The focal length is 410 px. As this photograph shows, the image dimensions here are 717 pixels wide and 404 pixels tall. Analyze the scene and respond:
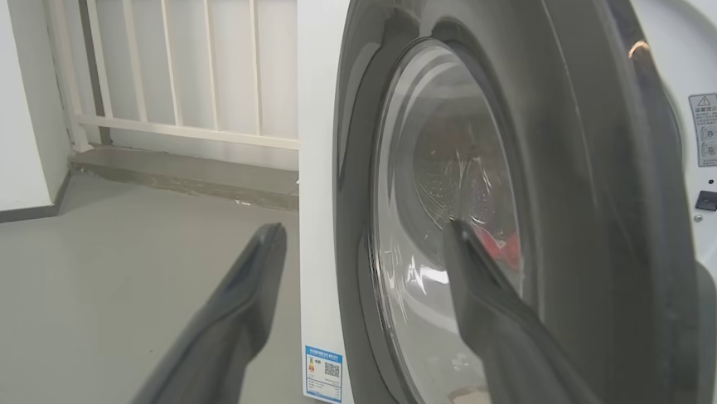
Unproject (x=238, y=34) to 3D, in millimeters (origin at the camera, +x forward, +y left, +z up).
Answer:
(1470, 437, 612)

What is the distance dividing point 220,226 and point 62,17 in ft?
3.80

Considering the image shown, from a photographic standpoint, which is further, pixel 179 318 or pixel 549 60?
pixel 179 318

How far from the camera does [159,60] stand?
1606 millimetres

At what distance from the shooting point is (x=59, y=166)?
5.348 feet

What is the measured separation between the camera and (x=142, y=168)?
5.766 feet

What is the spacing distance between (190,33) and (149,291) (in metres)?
0.99

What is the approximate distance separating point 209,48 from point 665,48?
4.766 feet

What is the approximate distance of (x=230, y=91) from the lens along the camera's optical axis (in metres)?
1.58

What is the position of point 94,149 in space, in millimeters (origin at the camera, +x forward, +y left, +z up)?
(1976, 1294, 255)

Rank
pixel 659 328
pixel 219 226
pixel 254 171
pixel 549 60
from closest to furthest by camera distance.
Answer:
pixel 659 328
pixel 549 60
pixel 219 226
pixel 254 171

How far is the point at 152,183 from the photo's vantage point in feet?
5.76

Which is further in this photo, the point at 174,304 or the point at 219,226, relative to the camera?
the point at 219,226

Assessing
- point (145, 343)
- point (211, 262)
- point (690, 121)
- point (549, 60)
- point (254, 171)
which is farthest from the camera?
point (254, 171)

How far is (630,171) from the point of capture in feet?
0.33

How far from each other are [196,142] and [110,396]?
1275mm

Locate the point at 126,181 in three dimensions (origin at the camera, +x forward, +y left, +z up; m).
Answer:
(1.829, 1.049, 0.092)

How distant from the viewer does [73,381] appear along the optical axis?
775 millimetres

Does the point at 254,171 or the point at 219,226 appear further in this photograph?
the point at 254,171

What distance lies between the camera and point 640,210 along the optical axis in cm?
9.9

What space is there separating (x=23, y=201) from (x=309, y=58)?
4.913 ft

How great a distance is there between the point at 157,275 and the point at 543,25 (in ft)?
4.00

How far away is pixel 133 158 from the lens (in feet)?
6.17
